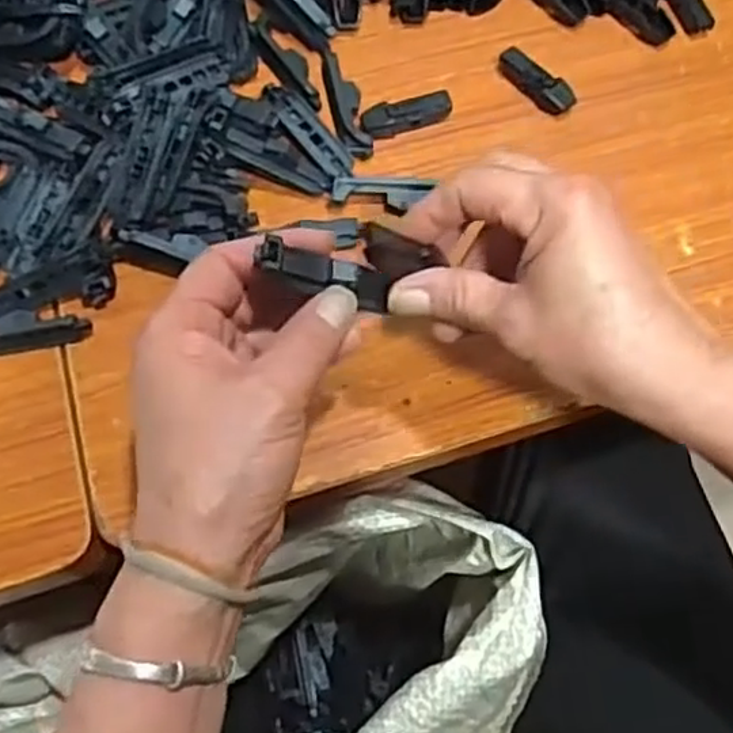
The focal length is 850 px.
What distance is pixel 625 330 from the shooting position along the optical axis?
0.292 metres

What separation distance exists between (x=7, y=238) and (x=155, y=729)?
26.5 cm

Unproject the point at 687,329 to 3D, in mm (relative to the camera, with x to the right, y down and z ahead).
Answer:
(116, -14, 298)

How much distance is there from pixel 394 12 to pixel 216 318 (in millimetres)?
286

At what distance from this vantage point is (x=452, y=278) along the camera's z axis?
33.5 centimetres

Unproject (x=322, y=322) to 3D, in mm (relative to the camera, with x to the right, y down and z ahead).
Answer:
(-17, -18, 336)

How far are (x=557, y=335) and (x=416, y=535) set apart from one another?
294 mm

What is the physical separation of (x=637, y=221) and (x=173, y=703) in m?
0.334

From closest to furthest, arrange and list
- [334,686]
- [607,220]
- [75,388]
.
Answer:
1. [607,220]
2. [75,388]
3. [334,686]

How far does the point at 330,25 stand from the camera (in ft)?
1.689

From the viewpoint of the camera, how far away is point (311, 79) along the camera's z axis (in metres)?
0.504

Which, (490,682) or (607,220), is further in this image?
(490,682)

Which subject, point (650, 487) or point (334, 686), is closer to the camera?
point (650, 487)

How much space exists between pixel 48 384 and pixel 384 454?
17.3 cm

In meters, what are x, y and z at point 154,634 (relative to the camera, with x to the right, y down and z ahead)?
(-0.070, 0.089, 0.297)

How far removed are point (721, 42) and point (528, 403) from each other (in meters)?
0.271

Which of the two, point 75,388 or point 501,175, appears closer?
point 501,175

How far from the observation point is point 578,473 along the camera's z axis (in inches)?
20.51

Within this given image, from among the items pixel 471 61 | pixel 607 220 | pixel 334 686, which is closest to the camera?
pixel 607 220

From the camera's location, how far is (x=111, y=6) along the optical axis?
19.59 inches

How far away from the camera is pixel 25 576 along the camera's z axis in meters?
0.414

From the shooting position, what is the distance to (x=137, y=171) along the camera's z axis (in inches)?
17.63

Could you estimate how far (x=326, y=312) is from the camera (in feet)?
1.113
